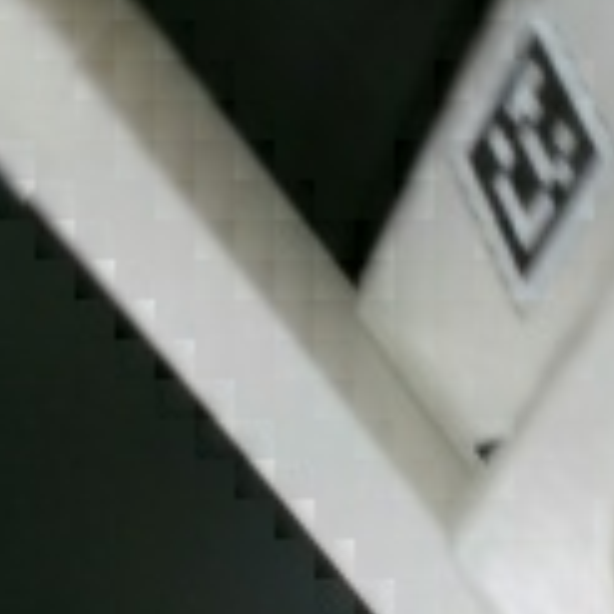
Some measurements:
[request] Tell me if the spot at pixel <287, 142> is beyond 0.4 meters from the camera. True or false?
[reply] False
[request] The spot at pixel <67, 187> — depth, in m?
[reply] 0.160 meters
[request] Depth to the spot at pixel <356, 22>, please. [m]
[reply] 0.174 meters
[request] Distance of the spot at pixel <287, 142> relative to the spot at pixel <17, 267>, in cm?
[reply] 7.3 centimeters
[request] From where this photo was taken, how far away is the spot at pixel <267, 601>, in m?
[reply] 0.219 meters
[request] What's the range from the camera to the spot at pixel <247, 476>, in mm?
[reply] 210 millimeters
